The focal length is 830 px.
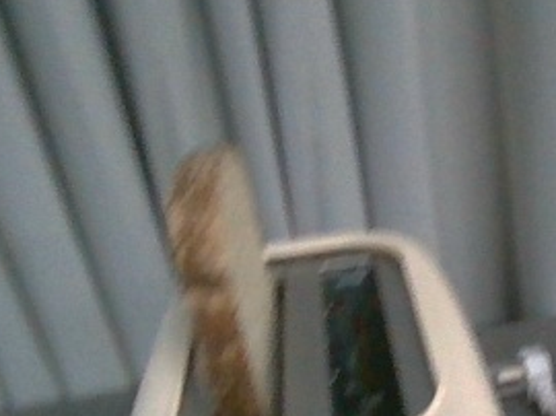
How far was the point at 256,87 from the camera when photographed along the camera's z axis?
0.514 m

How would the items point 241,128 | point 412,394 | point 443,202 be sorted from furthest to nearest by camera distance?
point 443,202
point 241,128
point 412,394

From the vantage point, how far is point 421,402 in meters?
0.260

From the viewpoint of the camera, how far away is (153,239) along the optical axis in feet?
1.853

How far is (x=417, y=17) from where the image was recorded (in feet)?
1.657

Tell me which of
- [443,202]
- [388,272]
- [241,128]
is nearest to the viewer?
[388,272]

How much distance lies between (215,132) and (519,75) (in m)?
0.203

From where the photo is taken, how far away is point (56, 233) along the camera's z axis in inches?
21.99

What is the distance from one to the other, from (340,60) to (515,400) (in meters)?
0.238

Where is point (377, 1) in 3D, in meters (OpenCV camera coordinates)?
(0.060, -0.122, 0.493)

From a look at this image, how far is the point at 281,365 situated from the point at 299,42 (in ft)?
0.789

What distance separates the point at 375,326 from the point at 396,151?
0.733 ft

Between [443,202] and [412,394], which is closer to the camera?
[412,394]

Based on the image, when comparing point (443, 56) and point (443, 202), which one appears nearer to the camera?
point (443, 56)

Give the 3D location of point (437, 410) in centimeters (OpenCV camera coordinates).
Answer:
(4.9, 6.3, 24.9)

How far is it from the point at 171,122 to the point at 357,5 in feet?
0.438

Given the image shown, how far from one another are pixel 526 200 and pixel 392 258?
0.813ft

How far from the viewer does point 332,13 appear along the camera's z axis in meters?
0.499

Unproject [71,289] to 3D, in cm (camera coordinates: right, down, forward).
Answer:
(-13.5, 5.5, 57.6)

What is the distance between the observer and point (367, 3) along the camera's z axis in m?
0.496

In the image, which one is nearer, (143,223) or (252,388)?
(252,388)

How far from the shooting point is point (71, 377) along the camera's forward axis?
0.608 metres

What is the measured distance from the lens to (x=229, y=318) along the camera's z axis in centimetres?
27.5
